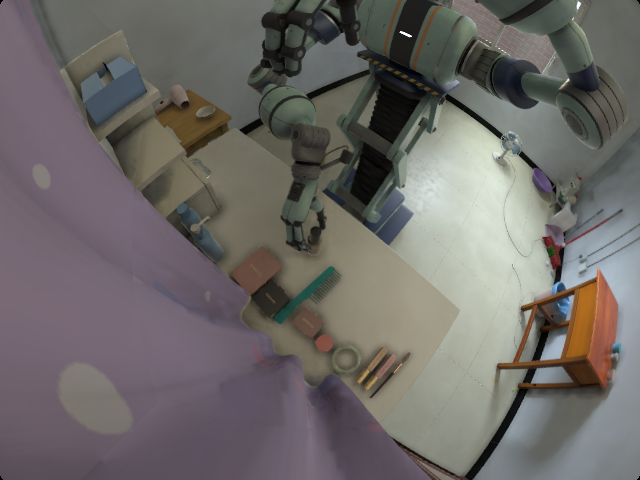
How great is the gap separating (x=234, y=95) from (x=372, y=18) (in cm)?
136.5

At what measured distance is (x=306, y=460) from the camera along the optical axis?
50 mm

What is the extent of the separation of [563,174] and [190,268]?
140.94 inches

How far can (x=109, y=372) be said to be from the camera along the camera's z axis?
0.129 ft

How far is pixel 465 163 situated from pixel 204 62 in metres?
2.29

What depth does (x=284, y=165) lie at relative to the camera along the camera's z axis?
2.437 feet

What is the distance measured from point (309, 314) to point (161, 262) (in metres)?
0.40

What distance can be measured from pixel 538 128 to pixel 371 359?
10.248 ft

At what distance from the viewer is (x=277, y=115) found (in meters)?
0.45

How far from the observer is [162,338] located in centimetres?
7.8

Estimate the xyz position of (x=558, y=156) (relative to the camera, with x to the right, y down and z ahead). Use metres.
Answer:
(2.832, -0.991, 1.705)

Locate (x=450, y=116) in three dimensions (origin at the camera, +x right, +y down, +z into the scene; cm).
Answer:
(152.6, -144.4, 225.8)

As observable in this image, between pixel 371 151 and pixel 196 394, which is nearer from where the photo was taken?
pixel 196 394

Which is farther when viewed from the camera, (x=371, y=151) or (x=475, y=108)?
(x=475, y=108)

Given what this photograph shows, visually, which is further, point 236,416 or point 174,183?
point 174,183

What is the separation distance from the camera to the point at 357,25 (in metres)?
0.19

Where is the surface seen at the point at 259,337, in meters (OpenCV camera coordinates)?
(-0.095, 0.153, 0.346)

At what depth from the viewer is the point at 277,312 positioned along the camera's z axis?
553 mm

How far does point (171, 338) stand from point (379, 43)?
72.2 cm

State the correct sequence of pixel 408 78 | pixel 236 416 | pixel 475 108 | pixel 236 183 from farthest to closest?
pixel 475 108
pixel 236 183
pixel 408 78
pixel 236 416

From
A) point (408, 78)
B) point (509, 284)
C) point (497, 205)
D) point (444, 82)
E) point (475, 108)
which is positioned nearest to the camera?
point (444, 82)

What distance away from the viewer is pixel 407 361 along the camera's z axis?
0.52m

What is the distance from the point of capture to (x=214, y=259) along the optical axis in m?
0.57
